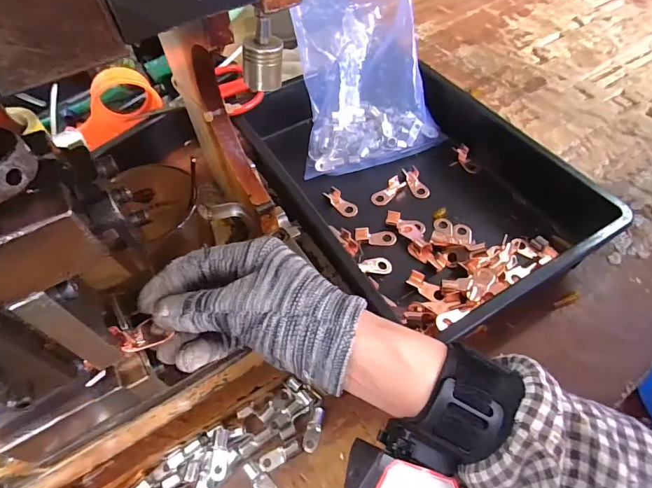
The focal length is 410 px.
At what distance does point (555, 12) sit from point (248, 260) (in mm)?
778

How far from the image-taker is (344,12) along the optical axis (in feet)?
1.556

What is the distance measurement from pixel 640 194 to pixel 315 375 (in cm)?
43.7

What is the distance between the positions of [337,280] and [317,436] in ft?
0.445

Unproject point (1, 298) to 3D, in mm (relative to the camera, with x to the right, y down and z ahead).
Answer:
(-117, 20, 149)

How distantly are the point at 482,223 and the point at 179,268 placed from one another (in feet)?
1.014

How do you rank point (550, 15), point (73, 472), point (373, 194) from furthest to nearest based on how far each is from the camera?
point (550, 15) → point (373, 194) → point (73, 472)

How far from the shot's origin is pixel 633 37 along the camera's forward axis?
656 millimetres

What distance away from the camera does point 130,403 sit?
0.809 ft

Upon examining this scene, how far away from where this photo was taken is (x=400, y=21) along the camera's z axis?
44.0 centimetres

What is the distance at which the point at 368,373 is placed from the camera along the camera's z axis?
0.697 ft

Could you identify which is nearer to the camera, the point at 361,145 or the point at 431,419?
the point at 431,419

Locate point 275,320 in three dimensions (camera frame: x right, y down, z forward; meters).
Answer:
(-0.025, 0.038, 0.205)

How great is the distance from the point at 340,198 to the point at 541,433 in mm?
315

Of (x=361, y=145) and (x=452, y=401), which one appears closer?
(x=452, y=401)

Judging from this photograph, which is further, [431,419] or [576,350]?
[576,350]

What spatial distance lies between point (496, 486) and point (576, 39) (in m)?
0.716

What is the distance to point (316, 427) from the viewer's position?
32.2 centimetres

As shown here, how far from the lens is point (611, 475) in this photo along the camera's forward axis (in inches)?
7.31

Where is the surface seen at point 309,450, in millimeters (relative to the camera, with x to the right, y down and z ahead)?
(-12, 160, 315)

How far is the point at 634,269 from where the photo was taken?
38.8cm

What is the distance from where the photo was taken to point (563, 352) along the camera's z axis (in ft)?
1.151

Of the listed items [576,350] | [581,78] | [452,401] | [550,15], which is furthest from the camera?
[550,15]
